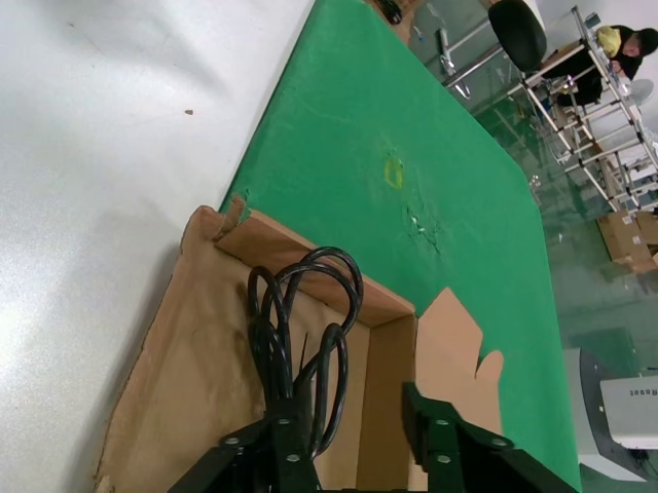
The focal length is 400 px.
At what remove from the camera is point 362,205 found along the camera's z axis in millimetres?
440

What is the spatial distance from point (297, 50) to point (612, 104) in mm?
4140

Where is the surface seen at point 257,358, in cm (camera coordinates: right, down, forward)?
(-5.2, 7.8, 28.5)

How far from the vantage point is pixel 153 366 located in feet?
0.751

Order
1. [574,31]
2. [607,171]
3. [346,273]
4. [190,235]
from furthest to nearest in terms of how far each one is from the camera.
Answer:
[607,171]
[574,31]
[346,273]
[190,235]

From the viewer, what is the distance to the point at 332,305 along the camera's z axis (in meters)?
0.354

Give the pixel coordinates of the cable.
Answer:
(308,309)

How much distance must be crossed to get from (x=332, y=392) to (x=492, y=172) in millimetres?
555

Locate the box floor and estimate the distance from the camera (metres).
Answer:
[195,371], 0.260 metres

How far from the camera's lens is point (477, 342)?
46.0cm

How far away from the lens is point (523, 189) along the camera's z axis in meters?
0.804

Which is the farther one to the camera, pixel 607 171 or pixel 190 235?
pixel 607 171

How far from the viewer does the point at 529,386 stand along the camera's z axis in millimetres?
552

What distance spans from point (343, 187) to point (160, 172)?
0.626 feet

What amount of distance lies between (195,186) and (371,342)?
0.674 feet

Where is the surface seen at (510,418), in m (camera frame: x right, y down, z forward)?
(0.223, 0.211, 0.496)

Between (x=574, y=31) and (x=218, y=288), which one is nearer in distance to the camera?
(x=218, y=288)

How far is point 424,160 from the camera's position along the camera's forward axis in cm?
56.8

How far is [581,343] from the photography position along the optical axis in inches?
113.73
